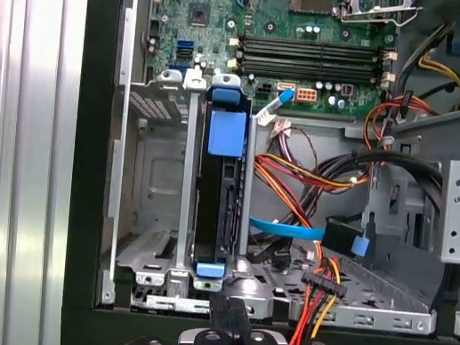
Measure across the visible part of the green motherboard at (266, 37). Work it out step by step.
Real size ≈ 24.6 cm
Opposite edges: (147, 37), (395, 37)
Size in the image = 395 - 147 = 248 px
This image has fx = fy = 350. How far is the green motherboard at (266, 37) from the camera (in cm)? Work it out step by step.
Distance = focal length * real size / size in the image = 350 * 24.6 / 248 = 34.7 cm
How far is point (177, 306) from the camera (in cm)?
20.3
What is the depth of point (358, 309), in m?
0.202
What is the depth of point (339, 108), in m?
0.350
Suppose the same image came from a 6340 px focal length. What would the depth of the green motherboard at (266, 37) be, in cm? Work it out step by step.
Distance = focal length * real size / size in the image = 6340 * 24.6 / 248 = 628.9 cm
